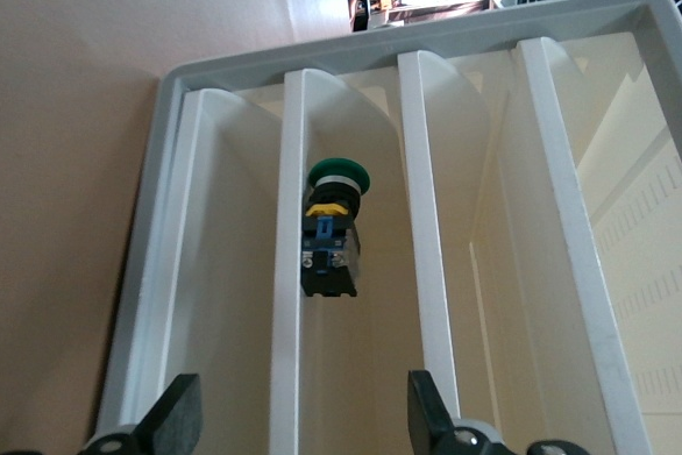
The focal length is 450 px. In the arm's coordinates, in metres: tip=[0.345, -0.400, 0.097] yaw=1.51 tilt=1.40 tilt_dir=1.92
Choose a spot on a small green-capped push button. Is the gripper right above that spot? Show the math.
Small green-capped push button: at (333, 239)
Going straight down, the gripper lands at: (52, 390)
Error right in the image ~ 0.050 m
Error up in the image ~ 0.070 m
Image right, in the arm's axes = (cos(yaw), sin(yaw)) = (cos(1.51), sin(1.51)) = (0.061, 0.998)
Image up, in the arm's axes = (-sin(yaw), cos(yaw)) = (-0.998, 0.061)
Move = error right * image right + error up * image up = 0.050 * (0.061, 0.998) + 0.070 * (-0.998, 0.061) = (-0.067, 0.054) m
Target = tip + move = (0.345, -0.400) + (-0.067, 0.054) = (0.278, -0.346) m
Distance to move = sqrt((-0.067)**2 + 0.054**2) = 0.086 m
Lined up (within 0.02 m)? 0.086 >= 0.02, so no
